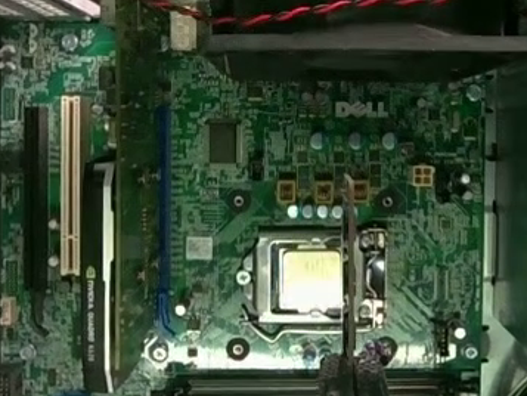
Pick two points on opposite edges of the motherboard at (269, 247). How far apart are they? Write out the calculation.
True size: about 24.1 cm
Edge pixels: (1, 244), (480, 251)
Size in pixels = sqrt((480 - 1)^2 + (251 - 244)^2) = 479 px
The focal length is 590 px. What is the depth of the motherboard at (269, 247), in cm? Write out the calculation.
Distance from the camera = focal length * true size / size in pixels = 590 * 24.1 / 479 = 29.7 cm
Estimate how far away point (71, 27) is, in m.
0.290
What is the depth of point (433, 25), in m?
0.152
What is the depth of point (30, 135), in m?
0.283
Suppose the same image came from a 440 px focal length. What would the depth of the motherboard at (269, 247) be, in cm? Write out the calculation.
Distance from the camera = focal length * true size / size in pixels = 440 * 24.1 / 479 = 22.1 cm
